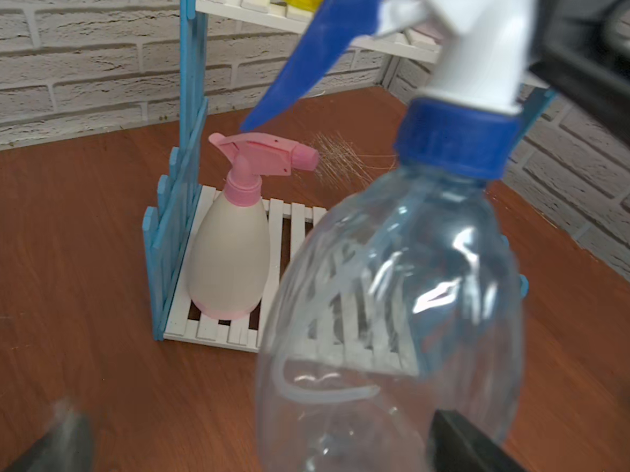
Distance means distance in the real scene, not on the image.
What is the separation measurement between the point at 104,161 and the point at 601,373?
27.26 inches

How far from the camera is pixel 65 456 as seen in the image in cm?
7.7

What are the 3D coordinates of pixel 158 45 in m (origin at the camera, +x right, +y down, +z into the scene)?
(-0.244, -0.279, 0.523)

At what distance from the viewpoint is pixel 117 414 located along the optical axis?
30.7cm

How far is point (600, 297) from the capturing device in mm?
582

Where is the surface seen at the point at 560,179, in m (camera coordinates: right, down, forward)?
(0.417, -0.094, 0.692)

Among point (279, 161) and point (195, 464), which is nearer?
point (279, 161)

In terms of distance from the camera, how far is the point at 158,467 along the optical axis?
0.969 ft

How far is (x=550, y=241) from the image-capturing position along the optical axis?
632 mm

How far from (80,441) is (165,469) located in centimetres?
25.7

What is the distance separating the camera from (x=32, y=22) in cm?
40.7

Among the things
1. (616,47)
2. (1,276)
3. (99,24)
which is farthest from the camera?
(99,24)

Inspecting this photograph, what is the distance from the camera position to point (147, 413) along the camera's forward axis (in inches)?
12.42

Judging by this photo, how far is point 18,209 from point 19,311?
0.138m

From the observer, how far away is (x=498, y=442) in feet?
0.535

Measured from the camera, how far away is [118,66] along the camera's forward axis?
1.660 feet

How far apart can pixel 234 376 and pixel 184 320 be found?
7.3 cm

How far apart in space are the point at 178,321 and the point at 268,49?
0.504 meters

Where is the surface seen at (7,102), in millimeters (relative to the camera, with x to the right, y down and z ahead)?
(-431, -176, 444)

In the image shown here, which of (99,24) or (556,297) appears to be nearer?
(99,24)

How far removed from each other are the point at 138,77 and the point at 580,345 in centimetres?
71.5

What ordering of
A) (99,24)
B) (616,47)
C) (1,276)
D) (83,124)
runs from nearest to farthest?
(616,47) → (1,276) → (99,24) → (83,124)

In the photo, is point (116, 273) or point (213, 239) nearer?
point (213, 239)
